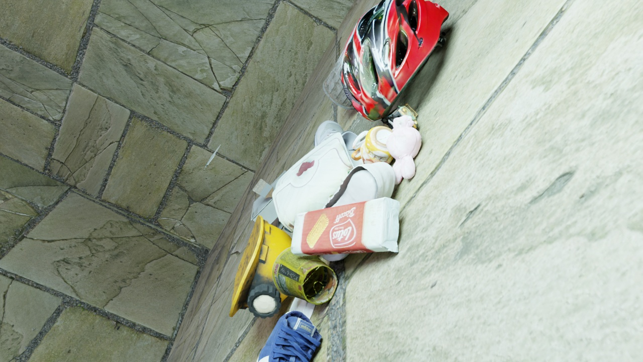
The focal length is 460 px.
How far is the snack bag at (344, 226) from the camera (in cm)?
73.9
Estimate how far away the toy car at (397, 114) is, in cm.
83.5
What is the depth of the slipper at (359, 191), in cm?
80.5
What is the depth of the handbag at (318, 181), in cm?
96.2
